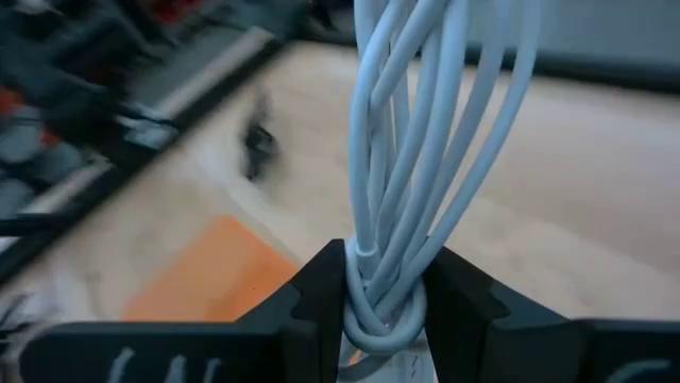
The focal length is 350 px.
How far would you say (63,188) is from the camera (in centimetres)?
55.6

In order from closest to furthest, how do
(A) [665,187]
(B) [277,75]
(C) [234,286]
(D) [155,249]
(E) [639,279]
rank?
(E) [639,279] → (A) [665,187] → (C) [234,286] → (D) [155,249] → (B) [277,75]

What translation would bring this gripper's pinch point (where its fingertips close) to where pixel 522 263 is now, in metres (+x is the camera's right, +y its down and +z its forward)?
(0.114, 0.031, 0.126)

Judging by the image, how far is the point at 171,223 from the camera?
41.7cm

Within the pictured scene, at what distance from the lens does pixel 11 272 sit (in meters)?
0.464

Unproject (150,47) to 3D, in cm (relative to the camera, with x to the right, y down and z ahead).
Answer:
(-171.5, -130.0, 305.4)

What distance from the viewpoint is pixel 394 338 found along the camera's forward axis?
0.279 feet

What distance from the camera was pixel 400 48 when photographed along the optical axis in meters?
0.071

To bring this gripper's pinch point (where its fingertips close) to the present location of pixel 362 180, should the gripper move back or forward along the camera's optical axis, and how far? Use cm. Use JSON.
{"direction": "back", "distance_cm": 2.7}

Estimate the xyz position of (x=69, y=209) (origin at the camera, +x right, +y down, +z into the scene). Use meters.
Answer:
(-0.390, 0.024, 0.488)

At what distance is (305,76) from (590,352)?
54.2 cm

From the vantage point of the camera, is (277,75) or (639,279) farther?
(277,75)

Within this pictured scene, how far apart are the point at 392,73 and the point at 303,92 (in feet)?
1.477

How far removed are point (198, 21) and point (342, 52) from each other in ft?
11.127

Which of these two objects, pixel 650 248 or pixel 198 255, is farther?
pixel 198 255

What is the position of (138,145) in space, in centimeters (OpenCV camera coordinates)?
(-31.2, -7.2, 52.4)

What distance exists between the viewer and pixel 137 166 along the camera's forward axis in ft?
1.726

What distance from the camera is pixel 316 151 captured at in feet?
1.334

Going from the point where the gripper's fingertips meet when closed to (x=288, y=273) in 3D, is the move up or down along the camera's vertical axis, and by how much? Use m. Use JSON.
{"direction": "down", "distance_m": 0.055}

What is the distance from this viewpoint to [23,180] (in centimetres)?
183.8

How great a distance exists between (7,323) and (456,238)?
0.481 meters

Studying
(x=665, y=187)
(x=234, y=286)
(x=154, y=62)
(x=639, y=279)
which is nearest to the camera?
(x=639, y=279)

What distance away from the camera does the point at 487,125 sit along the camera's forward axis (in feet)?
1.069

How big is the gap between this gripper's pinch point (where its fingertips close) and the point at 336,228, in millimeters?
214

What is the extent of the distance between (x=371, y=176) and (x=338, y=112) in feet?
1.213

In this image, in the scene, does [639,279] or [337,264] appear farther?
[639,279]

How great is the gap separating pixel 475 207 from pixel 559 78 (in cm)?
17.0
